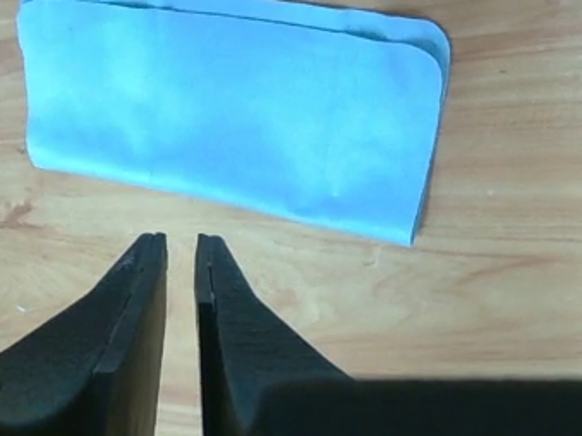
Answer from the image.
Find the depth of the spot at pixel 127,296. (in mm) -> 106 mm
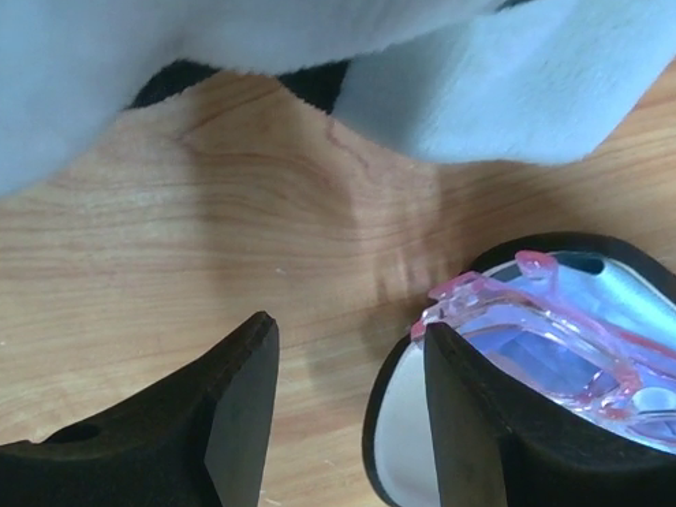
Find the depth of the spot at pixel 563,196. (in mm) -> 186 mm
